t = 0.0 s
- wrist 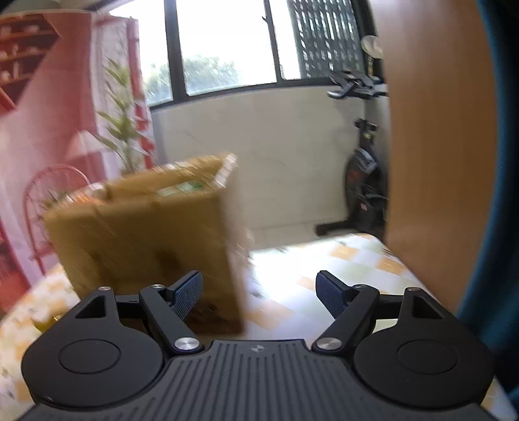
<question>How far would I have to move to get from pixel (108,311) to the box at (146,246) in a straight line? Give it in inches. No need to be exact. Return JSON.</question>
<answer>{"value_in": 8}</answer>
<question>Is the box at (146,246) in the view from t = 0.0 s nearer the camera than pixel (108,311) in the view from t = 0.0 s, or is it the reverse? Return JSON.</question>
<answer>{"value": "pixel (108,311) in the view from t = 0.0 s"}</answer>
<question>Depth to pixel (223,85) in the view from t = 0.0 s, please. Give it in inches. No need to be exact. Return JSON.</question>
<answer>{"value_in": 61}</answer>
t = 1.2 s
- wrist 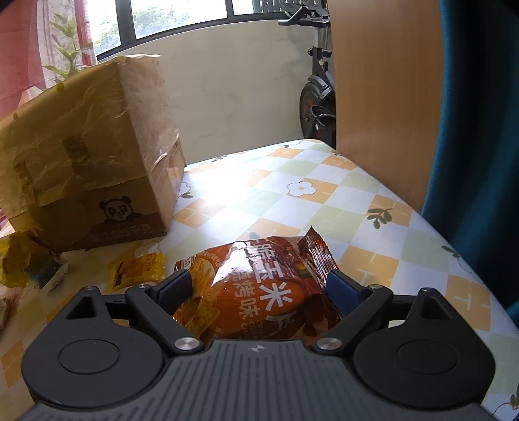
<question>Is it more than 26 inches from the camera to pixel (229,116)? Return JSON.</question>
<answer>{"value": true}</answer>
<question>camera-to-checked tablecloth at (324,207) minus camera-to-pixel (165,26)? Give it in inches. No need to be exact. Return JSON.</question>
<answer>{"value_in": -36}</answer>
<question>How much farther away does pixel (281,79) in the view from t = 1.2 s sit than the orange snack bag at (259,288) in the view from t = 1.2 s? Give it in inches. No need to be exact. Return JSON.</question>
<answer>{"value_in": 51}</answer>
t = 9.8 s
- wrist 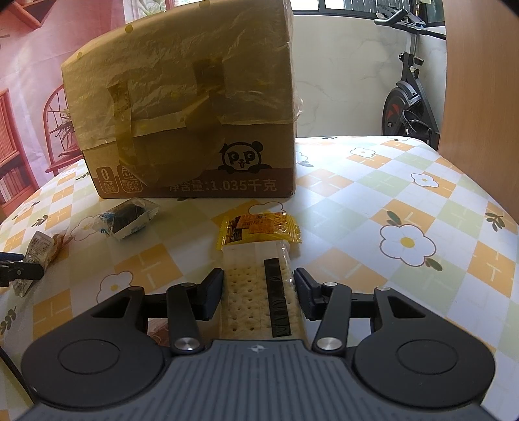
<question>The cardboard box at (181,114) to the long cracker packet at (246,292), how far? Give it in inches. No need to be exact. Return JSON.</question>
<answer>{"value_in": 7}</answer>
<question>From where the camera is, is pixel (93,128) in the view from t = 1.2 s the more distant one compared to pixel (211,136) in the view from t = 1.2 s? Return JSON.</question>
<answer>{"value": false}</answer>
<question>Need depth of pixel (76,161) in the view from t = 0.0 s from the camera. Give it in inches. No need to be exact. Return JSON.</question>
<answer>{"value_in": 36}</answer>
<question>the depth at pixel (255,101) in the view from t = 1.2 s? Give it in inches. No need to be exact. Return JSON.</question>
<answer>{"value_in": 58}</answer>
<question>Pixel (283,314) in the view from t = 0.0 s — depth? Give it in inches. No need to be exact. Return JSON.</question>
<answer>{"value_in": 13}</answer>
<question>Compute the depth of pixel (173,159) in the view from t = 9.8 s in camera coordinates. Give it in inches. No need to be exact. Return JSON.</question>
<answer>{"value_in": 9}</answer>
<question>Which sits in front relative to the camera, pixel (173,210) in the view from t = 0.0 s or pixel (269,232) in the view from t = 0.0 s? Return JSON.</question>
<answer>{"value": "pixel (173,210) in the view from t = 0.0 s"}</answer>
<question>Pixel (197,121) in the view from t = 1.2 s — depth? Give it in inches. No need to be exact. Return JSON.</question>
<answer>{"value_in": 59}</answer>
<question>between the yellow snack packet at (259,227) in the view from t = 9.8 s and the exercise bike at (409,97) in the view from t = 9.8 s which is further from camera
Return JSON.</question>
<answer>{"value": "exercise bike"}</answer>
